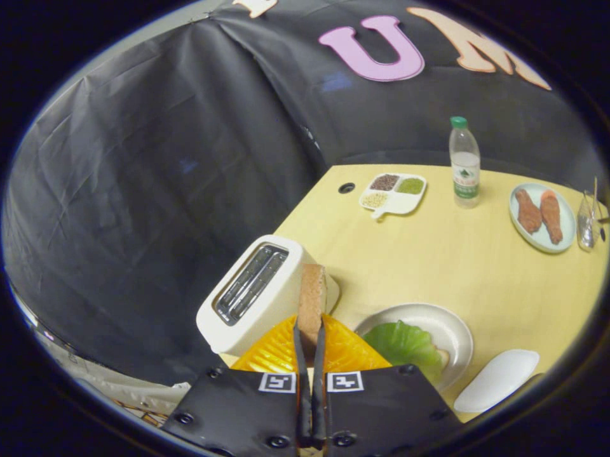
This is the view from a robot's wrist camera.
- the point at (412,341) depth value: 221 millimetres.
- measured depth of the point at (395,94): 443 millimetres.
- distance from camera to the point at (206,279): 740 millimetres.
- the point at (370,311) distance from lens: 313 millimetres.
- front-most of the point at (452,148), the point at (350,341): The point at (350,341).
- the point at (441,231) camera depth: 352 millimetres.
